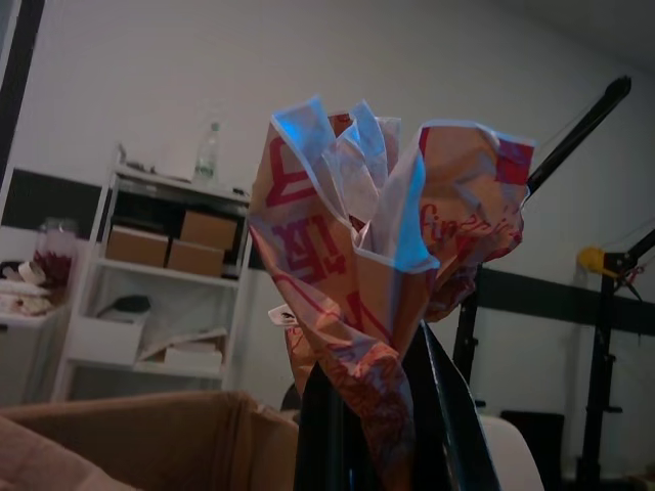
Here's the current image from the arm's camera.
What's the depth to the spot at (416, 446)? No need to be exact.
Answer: 6 centimeters
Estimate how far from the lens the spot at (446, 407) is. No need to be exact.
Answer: 6 centimeters
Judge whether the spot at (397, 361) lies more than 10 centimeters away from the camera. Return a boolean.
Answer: False
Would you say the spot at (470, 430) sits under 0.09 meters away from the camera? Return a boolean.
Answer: True
